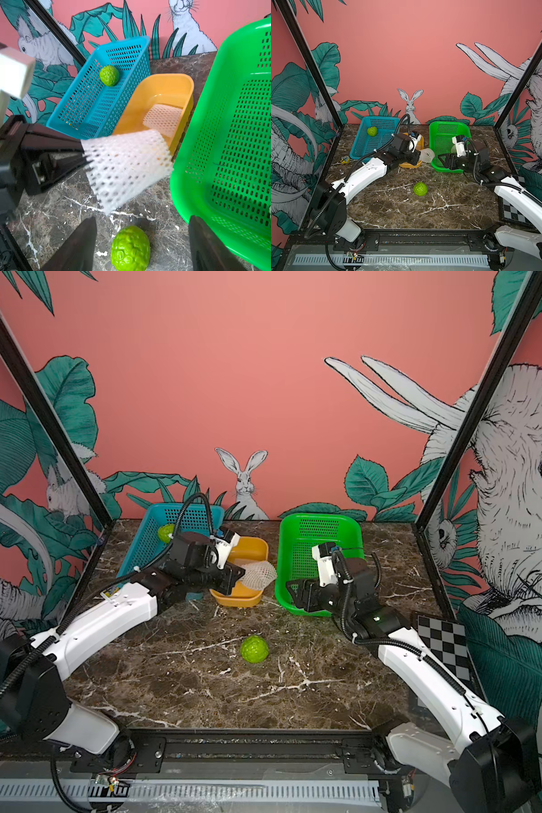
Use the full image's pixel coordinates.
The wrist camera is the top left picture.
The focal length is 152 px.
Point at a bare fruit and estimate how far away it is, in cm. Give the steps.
Location: (130, 248)
Edge pixels: (111, 248), (150, 248)
Span in the image = 150 − 111 = 39 px
Real span ≈ 7.0 cm
Distance from the camera = focal length × real span / span in the image = 152 × 7.0 / 39 = 27.3 cm
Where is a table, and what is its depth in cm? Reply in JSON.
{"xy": [65, 211], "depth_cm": 43.8}
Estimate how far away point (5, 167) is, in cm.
12.3
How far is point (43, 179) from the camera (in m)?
0.170
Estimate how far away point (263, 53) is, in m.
0.314
